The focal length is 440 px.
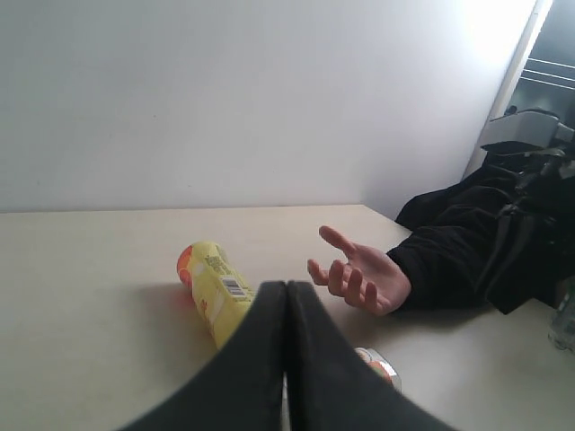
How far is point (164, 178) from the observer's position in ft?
2.515

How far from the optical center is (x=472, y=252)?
0.713m

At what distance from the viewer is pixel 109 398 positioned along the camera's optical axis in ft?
1.240

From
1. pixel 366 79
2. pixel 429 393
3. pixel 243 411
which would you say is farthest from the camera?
pixel 366 79

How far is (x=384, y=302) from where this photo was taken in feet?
1.773

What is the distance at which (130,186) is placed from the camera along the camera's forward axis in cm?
73.4

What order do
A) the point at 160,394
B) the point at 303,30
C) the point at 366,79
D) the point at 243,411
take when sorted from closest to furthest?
the point at 243,411 → the point at 160,394 → the point at 303,30 → the point at 366,79

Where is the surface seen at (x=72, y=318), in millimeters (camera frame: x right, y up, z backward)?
(-219, -126, -458)

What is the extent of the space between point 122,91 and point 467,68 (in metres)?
0.900

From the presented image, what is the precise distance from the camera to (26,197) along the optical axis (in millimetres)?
641

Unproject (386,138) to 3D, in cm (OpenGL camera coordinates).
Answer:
(25.0, 14.1, -109.6)

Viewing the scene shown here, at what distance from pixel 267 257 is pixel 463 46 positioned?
0.784 metres

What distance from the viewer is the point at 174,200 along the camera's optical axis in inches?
31.42

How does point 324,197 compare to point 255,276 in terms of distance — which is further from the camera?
point 324,197

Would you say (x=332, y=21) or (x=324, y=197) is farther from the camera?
(x=324, y=197)

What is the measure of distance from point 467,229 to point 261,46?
0.476m

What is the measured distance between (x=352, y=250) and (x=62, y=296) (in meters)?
0.346

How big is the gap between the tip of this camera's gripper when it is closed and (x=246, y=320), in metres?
0.029

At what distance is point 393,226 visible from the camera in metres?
1.056

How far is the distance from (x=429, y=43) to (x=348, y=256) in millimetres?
675

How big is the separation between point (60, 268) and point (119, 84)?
0.282m

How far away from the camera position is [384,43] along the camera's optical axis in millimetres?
948

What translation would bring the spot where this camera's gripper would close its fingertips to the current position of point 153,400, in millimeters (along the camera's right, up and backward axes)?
(-117, -146, -268)

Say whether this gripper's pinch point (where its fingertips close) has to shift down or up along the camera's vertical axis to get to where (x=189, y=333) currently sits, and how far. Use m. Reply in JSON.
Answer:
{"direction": "down", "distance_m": 0.119}

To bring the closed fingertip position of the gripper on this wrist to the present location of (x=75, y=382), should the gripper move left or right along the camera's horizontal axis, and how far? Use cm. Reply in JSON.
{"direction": "left", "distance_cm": 18.2}

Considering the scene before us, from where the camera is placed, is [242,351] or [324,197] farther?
[324,197]

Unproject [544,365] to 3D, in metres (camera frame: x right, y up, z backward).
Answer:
(0.359, -0.237, -0.622)
